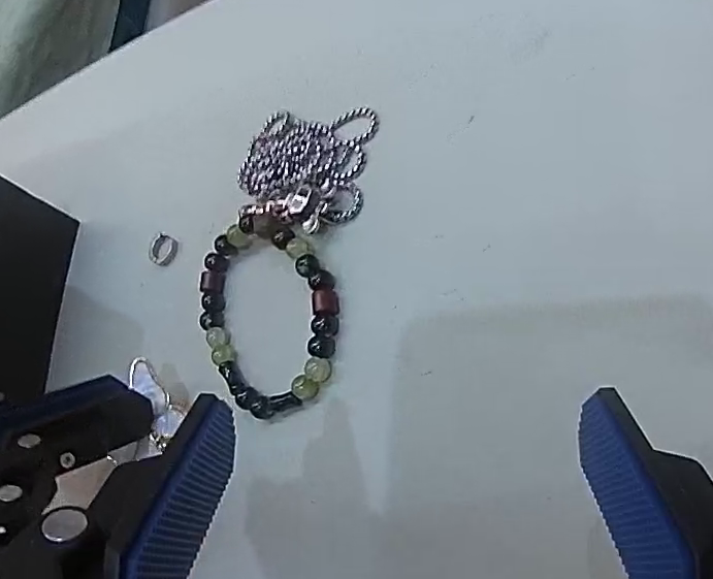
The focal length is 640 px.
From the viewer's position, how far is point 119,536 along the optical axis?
7.9 cm

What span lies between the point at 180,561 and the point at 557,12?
203 millimetres

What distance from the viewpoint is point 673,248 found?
0.525 ft

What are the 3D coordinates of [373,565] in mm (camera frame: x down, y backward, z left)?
(82, -176, -4)

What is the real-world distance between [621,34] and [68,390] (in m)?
0.225

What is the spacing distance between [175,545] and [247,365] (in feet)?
0.430

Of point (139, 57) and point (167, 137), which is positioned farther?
point (139, 57)

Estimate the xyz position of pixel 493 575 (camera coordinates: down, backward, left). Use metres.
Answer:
(0.079, -0.159, -0.036)

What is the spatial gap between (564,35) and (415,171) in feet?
0.233

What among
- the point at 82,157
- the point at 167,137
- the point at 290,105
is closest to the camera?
the point at 290,105

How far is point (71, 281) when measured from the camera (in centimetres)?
28.2

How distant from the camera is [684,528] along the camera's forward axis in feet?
0.239

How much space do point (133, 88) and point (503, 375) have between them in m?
0.242

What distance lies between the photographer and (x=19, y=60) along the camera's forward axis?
447 millimetres

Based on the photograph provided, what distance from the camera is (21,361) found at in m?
0.256

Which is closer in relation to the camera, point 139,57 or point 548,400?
point 548,400

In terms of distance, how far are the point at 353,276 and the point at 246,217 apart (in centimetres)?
5.1

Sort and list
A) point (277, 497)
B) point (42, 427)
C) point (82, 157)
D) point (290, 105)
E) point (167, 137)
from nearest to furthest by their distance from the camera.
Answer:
point (42, 427) < point (277, 497) < point (290, 105) < point (167, 137) < point (82, 157)

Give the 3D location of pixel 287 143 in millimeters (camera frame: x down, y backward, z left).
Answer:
(-56, -241, 27)

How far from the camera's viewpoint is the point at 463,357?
18.3cm

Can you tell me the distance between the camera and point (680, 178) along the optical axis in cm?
16.4

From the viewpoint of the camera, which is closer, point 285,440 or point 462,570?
point 462,570

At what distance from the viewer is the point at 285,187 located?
0.762 ft
